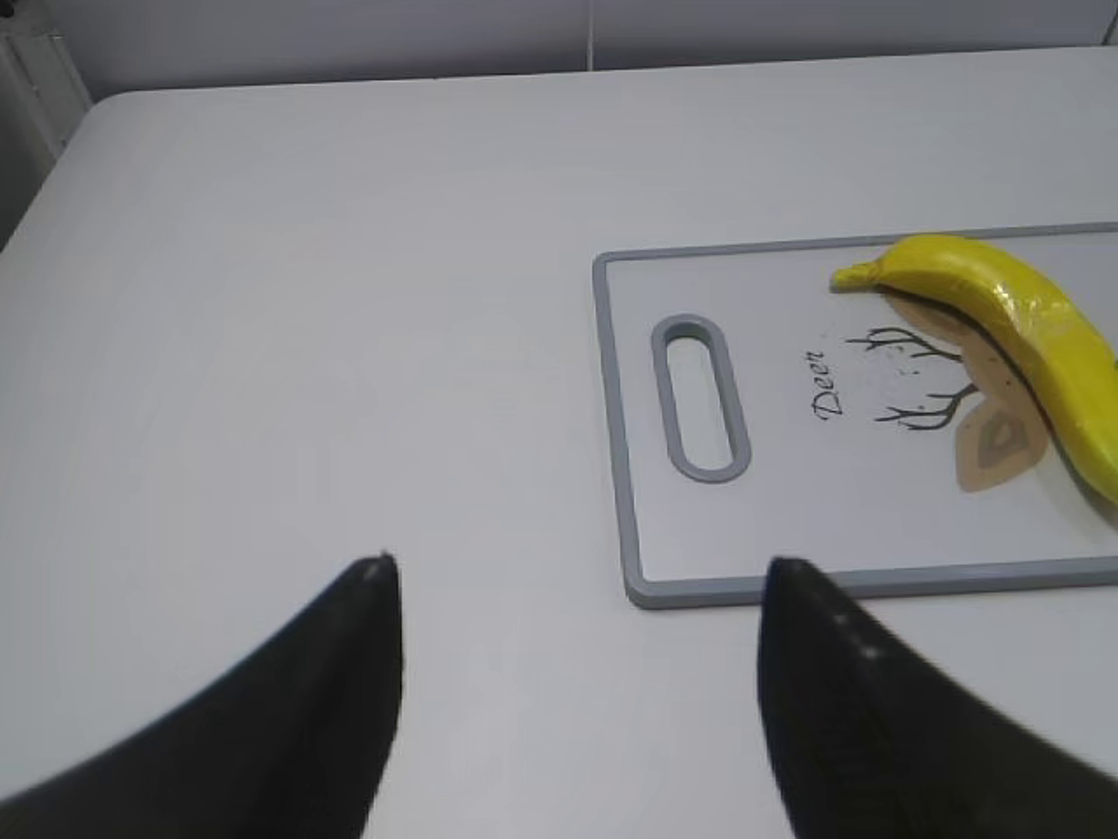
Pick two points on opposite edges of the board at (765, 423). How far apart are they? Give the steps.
Real size ~ 21.2 cm
Endpoints: (610, 433), (1039, 407)
Apparent size = sqrt((1039 - 610)**2 + (433 - 407)**2) = 430 px
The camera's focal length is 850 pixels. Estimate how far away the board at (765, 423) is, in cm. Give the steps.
Depth = focal length * real size / apparent size = 850 * 21.2 / 430 = 41.9 cm
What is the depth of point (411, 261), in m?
0.54
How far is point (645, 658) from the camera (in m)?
0.36
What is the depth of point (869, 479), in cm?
40.6
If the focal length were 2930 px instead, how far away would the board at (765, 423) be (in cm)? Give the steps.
Depth = focal length * real size / apparent size = 2930 * 21.2 / 430 = 144.5 cm
